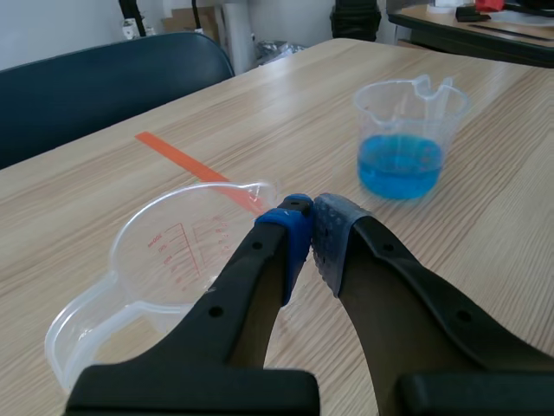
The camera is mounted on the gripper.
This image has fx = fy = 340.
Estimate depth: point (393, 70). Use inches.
23.4 in
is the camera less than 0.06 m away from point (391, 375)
no
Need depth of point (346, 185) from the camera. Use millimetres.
348 mm
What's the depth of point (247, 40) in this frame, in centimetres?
242.0 cm
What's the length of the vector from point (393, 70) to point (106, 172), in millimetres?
493 mm
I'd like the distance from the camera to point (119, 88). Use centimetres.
58.3 cm
